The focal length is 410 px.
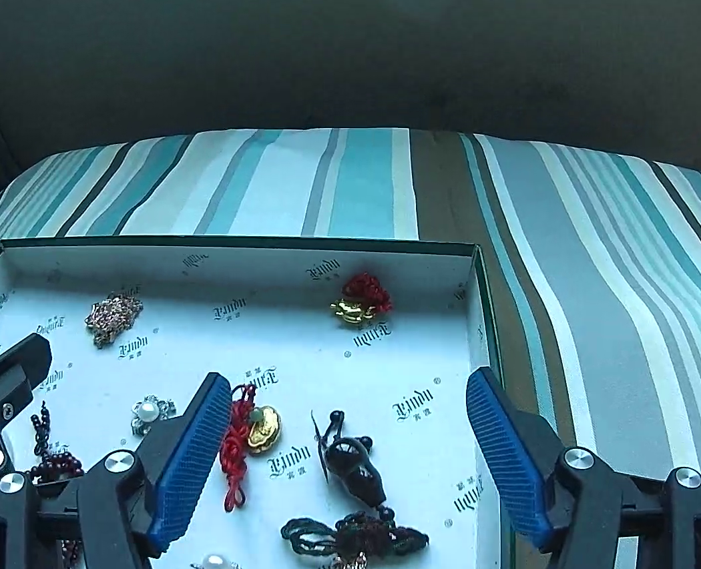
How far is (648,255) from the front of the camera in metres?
0.249

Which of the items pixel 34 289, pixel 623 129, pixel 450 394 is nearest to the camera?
pixel 450 394

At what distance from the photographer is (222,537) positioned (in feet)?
0.447

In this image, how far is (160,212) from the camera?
282 mm

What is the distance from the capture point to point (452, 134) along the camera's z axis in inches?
14.31

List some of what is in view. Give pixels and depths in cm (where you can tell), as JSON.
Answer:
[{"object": "red-cord gold charm", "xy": [254, 427]}, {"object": "striped cloth", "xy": [644, 328], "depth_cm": 19.1}, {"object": "black pendant", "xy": [354, 467], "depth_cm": 14.3}, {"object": "shallow white box lid", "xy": [237, 261], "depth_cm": 21.0}]

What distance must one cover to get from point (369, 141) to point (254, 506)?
312 millimetres

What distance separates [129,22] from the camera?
1.536 feet

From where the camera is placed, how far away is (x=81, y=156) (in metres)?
0.400

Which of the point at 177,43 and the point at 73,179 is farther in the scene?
the point at 177,43

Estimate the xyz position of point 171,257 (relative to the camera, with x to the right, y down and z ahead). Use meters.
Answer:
(-0.100, -0.015, 0.214)

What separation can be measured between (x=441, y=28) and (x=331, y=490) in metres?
0.565

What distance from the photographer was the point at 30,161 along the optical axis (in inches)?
25.99

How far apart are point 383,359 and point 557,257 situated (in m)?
0.146

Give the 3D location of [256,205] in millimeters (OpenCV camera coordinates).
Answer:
(-66, -55, 278)

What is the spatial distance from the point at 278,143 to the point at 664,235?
346 millimetres

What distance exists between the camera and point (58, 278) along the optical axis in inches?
9.21

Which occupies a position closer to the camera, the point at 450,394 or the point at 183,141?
the point at 450,394
